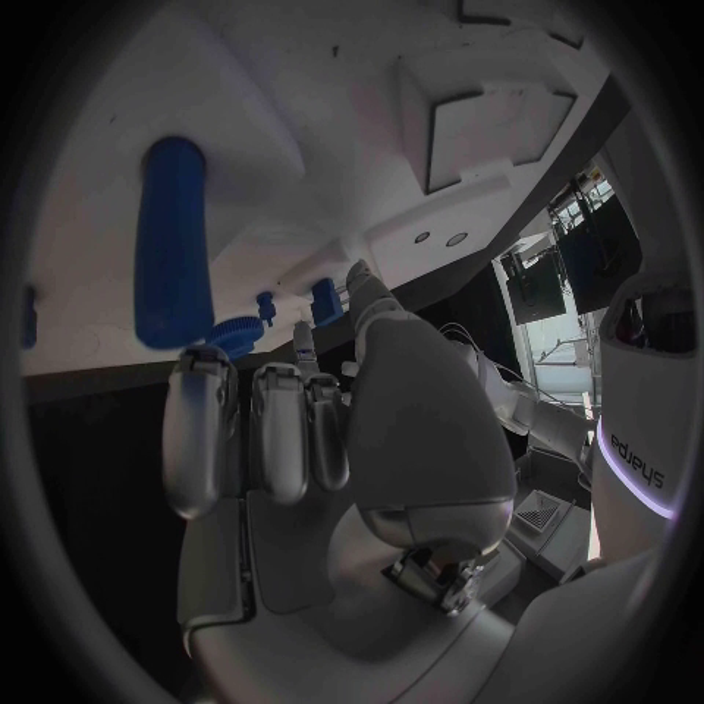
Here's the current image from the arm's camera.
Query: which one is more distant the spot at pixel (335, 163) or the spot at pixel (258, 169)
Result: spot at pixel (335, 163)
Query: Say how much deeper the spot at pixel (255, 255) sits than the spot at pixel (374, 163). Use inches.
Result: 1.1
Query: Work out how far the spot at pixel (291, 307) is from the camera's viewpoint. Use inches.
Result: 7.7
Query: Guess how far the spot at pixel (392, 156) is from the lens. Use inches.
Result: 2.7
Query: Quick one: depth of the spot at pixel (314, 137)? Use inches.
Result: 2.1
Query: Calculate the distance from the spot at pixel (291, 307) to the spot at pixel (255, 255). Use inches.
Result: 3.8
